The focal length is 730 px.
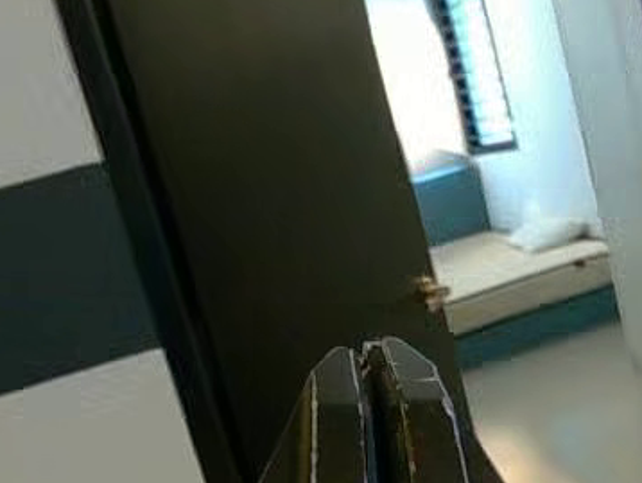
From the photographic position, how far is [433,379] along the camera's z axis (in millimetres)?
87

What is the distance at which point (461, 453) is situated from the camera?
0.250ft

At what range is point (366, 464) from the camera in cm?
7.6

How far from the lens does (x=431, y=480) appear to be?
7.2 cm

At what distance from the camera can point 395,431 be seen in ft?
0.258

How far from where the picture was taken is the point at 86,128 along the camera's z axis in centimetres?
78.7

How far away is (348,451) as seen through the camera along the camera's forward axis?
0.078 meters

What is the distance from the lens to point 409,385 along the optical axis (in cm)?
8.5
